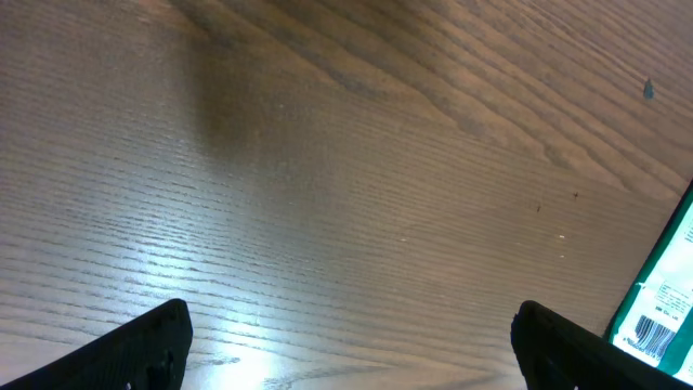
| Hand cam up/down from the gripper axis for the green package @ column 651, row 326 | Down |
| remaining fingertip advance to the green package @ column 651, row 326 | 6.5 in |
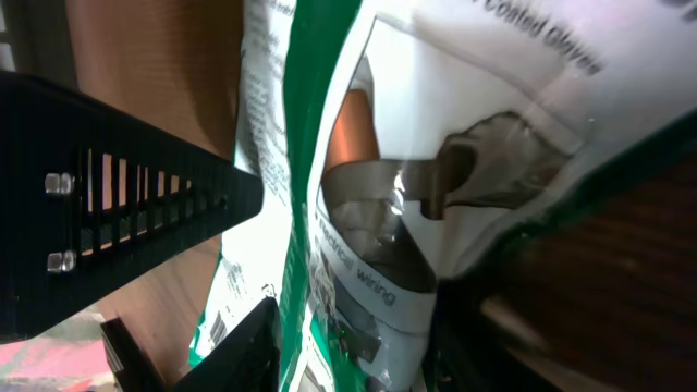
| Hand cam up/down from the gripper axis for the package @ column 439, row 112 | Up |
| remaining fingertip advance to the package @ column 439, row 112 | 0.3 in |
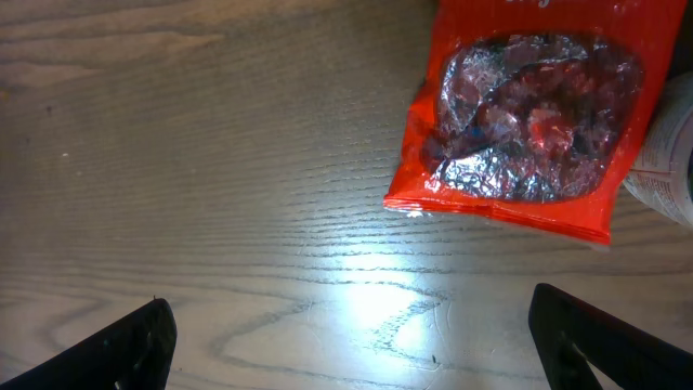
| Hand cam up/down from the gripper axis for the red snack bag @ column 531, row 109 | Up |
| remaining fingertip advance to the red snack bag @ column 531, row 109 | 3.2 in |
